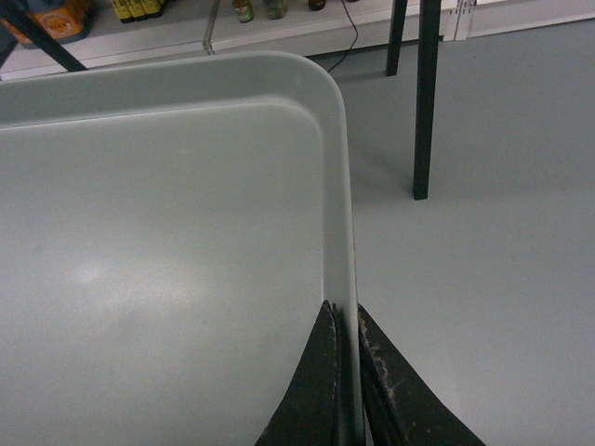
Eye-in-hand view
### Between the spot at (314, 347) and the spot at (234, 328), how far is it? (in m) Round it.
0.03

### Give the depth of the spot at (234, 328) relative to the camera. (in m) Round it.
0.11

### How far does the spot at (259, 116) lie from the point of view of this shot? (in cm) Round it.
14

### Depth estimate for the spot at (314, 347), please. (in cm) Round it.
8

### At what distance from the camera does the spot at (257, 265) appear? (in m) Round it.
0.12

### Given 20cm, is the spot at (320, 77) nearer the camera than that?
Yes

